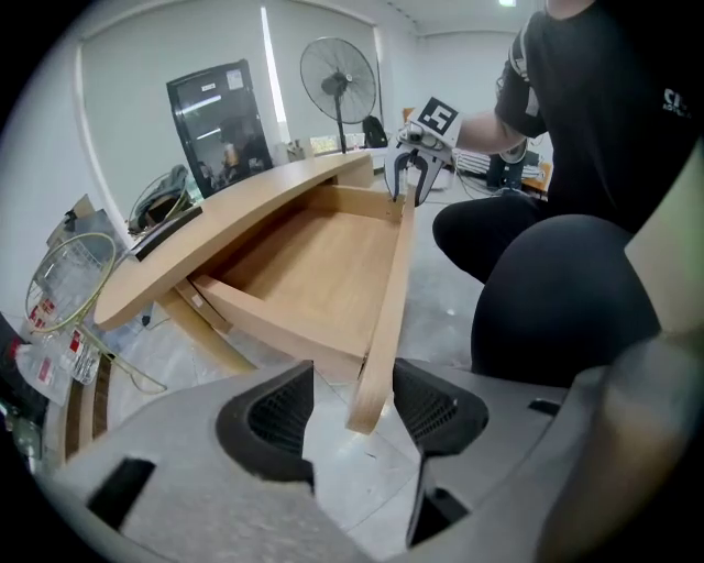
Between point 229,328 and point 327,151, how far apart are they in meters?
2.360

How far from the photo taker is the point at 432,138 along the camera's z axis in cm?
21.9

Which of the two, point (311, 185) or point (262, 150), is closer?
point (311, 185)

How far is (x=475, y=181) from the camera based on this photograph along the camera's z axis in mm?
1796

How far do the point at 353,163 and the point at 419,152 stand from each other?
0.790ft

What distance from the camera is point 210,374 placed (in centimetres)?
46.2

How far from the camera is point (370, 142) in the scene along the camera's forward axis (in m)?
2.083

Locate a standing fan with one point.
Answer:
[340, 84]

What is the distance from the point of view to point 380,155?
2135 mm

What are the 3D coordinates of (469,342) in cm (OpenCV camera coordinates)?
(39.8, 21.4, 47.1)

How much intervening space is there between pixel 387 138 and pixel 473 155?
1362 mm

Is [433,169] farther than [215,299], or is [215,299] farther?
[433,169]

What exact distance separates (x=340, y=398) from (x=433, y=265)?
67.4 cm

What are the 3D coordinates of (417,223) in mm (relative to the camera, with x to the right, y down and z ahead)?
(439, -370, 1025)

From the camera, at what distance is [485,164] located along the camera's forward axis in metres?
1.770

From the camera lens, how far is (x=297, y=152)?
1406 millimetres

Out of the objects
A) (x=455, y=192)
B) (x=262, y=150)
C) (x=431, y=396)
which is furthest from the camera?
(x=455, y=192)

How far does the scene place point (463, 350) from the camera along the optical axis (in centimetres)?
45.7
